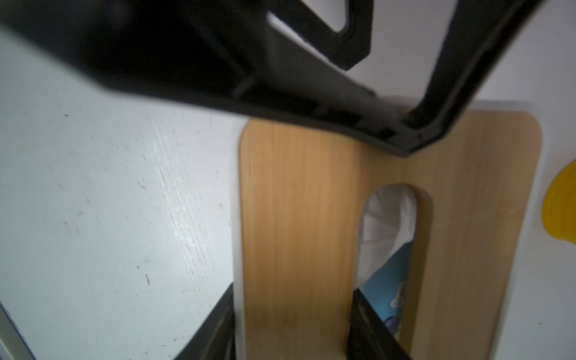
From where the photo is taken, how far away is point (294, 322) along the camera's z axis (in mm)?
79

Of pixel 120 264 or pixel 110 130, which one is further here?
pixel 120 264

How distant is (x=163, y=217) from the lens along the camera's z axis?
17.2cm

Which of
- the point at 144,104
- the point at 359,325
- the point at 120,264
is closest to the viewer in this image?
the point at 359,325

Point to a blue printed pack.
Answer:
[393, 280]

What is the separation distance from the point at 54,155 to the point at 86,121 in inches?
1.40

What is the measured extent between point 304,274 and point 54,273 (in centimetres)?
23.0

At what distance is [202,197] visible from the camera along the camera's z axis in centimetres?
17.2

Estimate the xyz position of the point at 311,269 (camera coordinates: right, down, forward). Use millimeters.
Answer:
(8, 32, 77)

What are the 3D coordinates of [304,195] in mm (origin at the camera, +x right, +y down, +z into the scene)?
(5, 5, 71)

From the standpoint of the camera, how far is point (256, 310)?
76 millimetres

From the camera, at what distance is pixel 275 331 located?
78mm

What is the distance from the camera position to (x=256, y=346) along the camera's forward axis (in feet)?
0.255

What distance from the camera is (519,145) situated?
0.083 meters

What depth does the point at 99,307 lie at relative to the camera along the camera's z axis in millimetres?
182

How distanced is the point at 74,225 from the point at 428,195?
248 mm

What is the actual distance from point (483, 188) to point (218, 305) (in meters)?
0.116

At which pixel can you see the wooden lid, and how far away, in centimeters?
(296, 218), 7.3 centimeters

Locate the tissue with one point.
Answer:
(387,218)

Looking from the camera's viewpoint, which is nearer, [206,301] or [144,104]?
[144,104]
